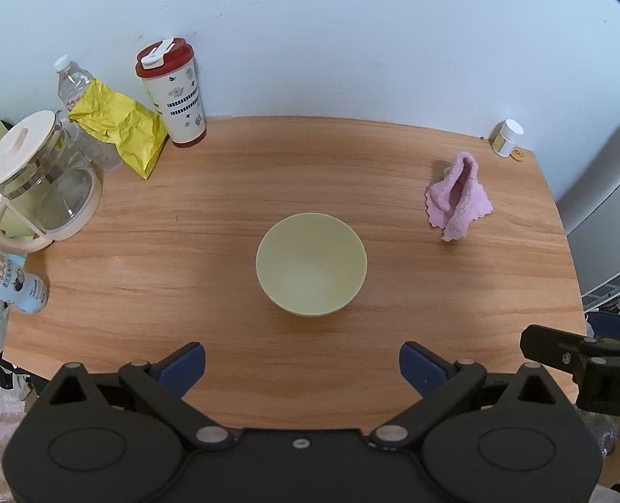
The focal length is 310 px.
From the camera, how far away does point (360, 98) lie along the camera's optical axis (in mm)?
520

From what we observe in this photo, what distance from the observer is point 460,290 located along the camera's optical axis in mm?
401

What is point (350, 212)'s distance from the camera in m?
0.451

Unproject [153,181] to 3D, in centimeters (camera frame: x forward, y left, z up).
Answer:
(47.7, 26.1, 12.4)

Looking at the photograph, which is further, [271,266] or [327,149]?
[327,149]

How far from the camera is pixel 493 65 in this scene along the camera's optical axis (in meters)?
0.400

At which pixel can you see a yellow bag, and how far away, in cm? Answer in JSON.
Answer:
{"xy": [118, 128], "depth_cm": 40.8}

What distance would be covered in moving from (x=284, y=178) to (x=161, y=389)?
1.402 feet

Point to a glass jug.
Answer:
(35, 181)

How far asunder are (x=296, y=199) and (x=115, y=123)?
32.2cm

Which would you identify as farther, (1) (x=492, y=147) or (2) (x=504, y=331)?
(1) (x=492, y=147)

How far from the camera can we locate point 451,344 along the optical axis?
0.369 meters

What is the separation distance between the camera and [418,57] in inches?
16.86

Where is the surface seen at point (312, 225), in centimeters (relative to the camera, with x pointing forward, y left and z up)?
(36.7, -0.3, 3.0)

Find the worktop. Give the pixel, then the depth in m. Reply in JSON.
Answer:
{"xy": [221, 194], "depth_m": 0.464}

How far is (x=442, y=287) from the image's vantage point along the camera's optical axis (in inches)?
15.81

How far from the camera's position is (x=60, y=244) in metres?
0.425

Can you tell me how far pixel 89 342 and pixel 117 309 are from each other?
0.068 metres

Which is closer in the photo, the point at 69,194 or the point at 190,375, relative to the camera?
the point at 190,375

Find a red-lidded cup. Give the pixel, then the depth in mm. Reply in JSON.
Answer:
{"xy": [173, 95], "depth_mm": 407}

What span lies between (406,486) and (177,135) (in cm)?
56.1
